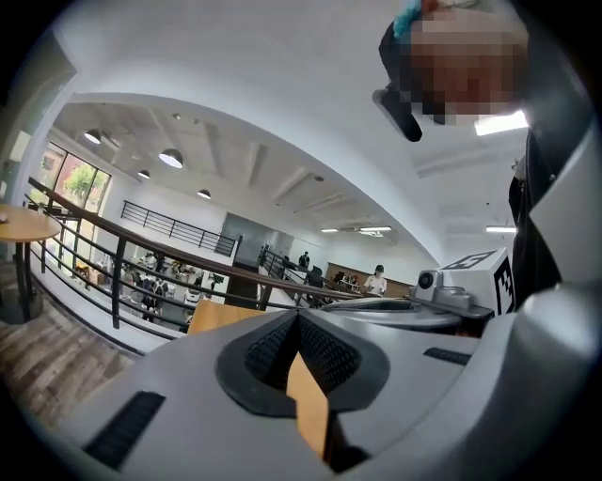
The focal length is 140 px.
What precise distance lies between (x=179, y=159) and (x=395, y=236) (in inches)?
246.75

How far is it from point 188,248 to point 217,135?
4412 mm

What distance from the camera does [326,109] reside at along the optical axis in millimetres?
1172

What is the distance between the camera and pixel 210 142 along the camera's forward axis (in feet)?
10.578

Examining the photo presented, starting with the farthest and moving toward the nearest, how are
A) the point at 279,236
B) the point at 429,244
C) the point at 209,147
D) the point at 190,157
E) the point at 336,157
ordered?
the point at 279,236 > the point at 190,157 > the point at 209,147 > the point at 429,244 > the point at 336,157

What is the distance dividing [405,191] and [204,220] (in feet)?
21.531

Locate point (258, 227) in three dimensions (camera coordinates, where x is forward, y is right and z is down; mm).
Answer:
(6237, -1859, -578)

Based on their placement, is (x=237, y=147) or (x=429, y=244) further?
(x=237, y=147)

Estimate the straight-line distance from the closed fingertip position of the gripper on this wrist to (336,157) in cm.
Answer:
140.8

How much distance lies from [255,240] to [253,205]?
5.082 ft

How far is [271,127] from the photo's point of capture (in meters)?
0.943

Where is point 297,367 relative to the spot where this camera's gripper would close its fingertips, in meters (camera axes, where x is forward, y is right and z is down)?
(0.354, -0.015, 0.466)

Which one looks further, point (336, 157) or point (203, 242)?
point (203, 242)

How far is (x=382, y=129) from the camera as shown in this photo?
5.068 feet

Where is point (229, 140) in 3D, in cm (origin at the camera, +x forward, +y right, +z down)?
(318.1, -189.7, -274.6)

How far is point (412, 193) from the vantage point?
6.109ft

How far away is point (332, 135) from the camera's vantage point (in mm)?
1191

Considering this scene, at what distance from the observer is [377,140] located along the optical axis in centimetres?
151.2

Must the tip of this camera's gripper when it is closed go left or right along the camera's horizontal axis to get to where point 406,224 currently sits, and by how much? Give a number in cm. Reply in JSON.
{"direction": "right", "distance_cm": 150.9}

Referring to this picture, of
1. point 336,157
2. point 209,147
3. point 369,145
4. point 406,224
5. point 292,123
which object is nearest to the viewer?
point 292,123

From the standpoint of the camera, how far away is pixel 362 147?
1.384 m

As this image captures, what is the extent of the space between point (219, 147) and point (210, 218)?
3000 millimetres

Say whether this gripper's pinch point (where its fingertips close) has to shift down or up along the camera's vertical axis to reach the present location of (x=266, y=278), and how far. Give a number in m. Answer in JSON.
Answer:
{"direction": "down", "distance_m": 0.236}

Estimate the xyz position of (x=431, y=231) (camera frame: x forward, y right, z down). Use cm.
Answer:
(219.7, 258.2, -17.8)

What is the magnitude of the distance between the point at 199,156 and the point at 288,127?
4857 mm

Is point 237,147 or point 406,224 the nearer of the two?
point 406,224

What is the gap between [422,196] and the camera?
6.737ft
